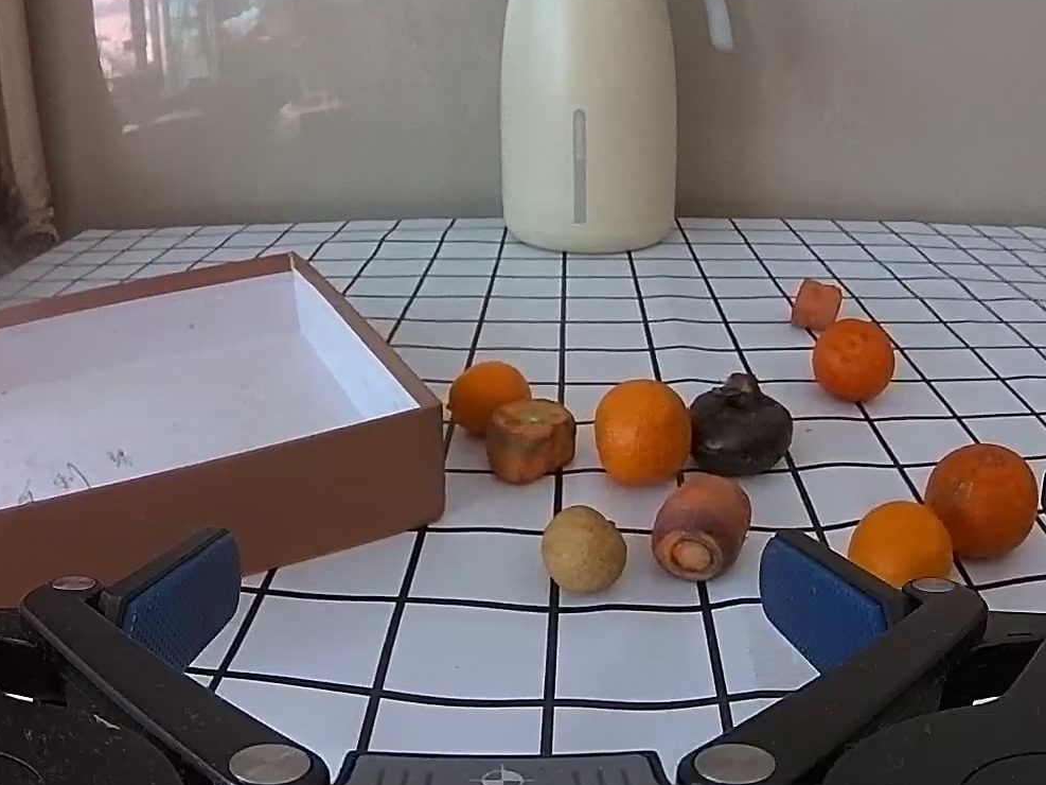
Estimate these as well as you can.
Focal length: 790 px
The span of the small tan fruit at 583,547 from edge to edge is 2.7 cm.
The cream jug at 588,45 lies at roughly 51.1 cm from the camera.
